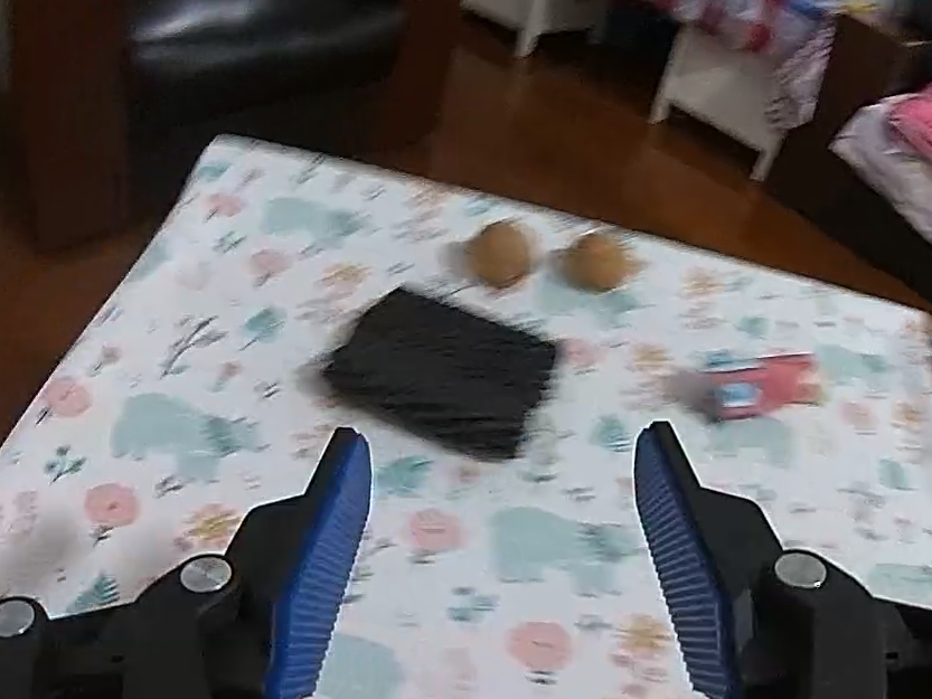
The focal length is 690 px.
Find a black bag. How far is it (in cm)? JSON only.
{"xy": [444, 374], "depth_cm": 31.0}
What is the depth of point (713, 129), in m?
2.028
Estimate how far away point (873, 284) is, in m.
1.496
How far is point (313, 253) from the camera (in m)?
0.377
